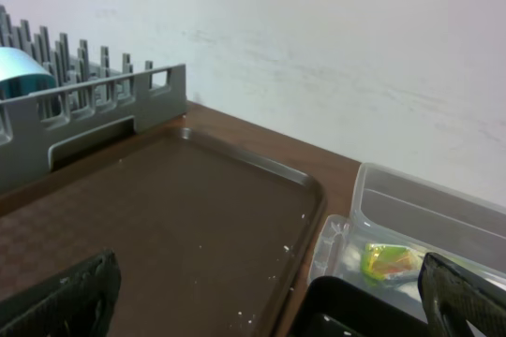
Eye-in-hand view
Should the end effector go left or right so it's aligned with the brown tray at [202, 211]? left
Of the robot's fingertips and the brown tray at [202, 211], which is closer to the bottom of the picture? the robot's fingertips
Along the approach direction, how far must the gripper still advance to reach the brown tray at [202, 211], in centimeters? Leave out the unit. 24.8
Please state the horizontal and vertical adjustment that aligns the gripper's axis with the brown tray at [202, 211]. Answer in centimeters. left by 7.9, down by 13.5
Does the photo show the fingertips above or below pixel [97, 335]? above
